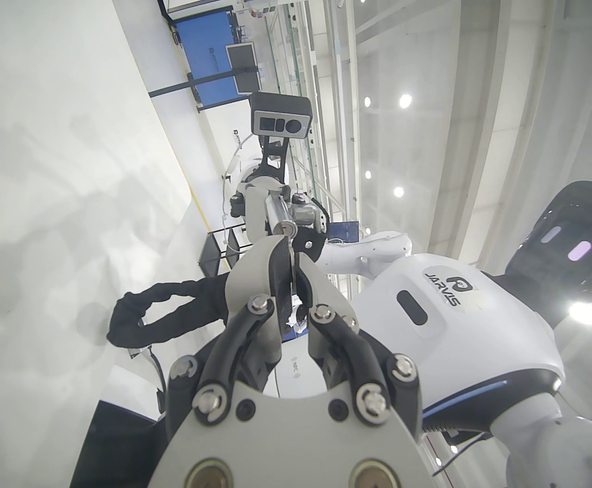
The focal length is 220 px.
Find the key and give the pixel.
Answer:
(292,259)

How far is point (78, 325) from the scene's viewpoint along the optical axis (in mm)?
209

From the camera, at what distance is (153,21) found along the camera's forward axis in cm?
238.9

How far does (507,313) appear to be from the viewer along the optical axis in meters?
0.290

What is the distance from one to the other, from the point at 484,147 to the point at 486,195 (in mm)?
834

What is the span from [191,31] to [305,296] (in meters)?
4.475

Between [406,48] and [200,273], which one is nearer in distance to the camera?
[200,273]

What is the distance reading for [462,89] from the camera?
3488 mm

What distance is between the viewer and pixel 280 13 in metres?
3.729

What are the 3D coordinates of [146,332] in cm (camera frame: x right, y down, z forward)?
(-13.4, 7.3, 19.7)

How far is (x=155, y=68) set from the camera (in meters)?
2.259

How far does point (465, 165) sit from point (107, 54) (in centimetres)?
537.8

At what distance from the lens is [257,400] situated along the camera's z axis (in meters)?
0.061

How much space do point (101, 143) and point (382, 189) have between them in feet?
17.967

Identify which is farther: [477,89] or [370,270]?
[477,89]

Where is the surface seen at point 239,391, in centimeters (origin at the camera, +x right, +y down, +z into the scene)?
(-1.6, 4.1, 6.4)

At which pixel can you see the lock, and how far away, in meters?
(280,218), 0.158 meters

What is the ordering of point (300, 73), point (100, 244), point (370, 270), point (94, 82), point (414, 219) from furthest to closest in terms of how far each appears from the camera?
point (414, 219)
point (300, 73)
point (370, 270)
point (94, 82)
point (100, 244)

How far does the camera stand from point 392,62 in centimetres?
383.9
